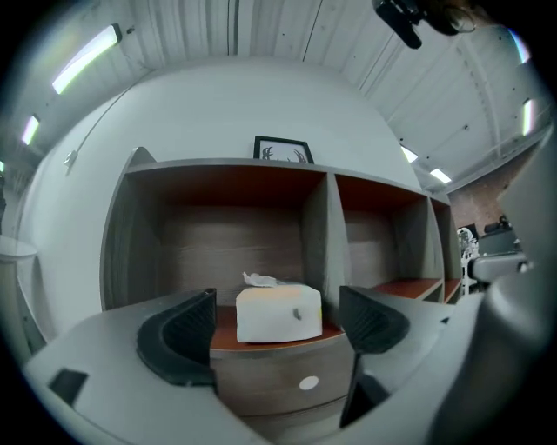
Compare the depth of point (366, 149) and point (197, 177). Which is farther?
For point (366, 149) versus point (197, 177), the deeper object is point (366, 149).
Give me the range from the camera to point (160, 240).
As far as I can tell, point (160, 240) is 8.2 inches from the camera.
Depth estimate for point (158, 253), please.
Measured from the camera, point (158, 253) is 7.9 inches away.
How far into the scene is point (382, 129), counting from the camera?
The camera is separated from point (382, 129) by 20.8 inches.
What's the 3D distance point (386, 229) to point (160, 240)?
The distance from point (386, 229) to point (160, 240) is 22.2 inches.
